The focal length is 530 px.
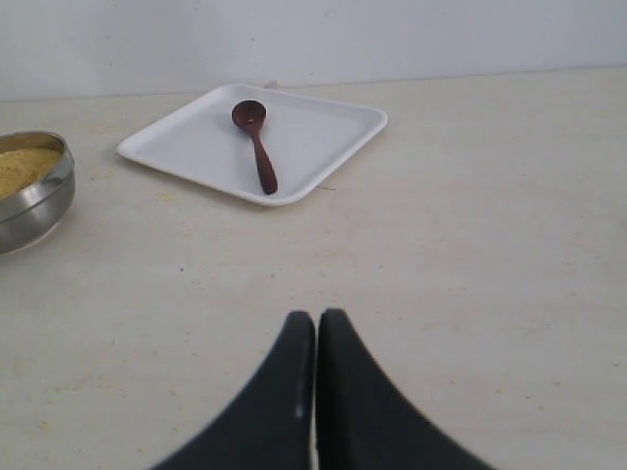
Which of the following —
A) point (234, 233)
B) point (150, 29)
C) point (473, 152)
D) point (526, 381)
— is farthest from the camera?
point (150, 29)

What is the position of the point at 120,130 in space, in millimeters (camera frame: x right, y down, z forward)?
(-237, -128, 647)

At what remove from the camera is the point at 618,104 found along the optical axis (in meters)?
0.531

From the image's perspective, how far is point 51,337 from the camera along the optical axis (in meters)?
0.385

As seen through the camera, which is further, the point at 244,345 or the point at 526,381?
the point at 244,345

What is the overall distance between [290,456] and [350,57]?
0.631 meters

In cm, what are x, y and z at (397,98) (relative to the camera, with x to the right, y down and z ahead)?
(9.9, -16.0, 61.2)

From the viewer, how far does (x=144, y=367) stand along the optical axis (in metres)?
0.350

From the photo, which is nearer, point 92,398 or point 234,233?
point 92,398

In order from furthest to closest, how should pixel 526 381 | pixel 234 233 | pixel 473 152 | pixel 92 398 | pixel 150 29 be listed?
pixel 150 29 → pixel 473 152 → pixel 234 233 → pixel 92 398 → pixel 526 381

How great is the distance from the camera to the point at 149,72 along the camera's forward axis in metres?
0.710

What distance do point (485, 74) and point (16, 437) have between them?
1.911ft

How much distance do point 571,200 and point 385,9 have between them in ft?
1.044

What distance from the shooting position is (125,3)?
65.3 centimetres

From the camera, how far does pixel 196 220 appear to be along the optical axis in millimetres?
474

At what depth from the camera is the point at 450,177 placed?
470 millimetres

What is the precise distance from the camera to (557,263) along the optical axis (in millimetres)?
370

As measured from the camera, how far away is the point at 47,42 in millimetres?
709

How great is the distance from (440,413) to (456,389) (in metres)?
0.019

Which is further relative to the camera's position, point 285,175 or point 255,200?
point 285,175

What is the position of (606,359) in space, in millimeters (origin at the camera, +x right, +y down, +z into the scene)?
(167, 71, 306)

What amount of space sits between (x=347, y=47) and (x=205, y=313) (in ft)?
1.319

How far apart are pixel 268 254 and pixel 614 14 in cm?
46.2
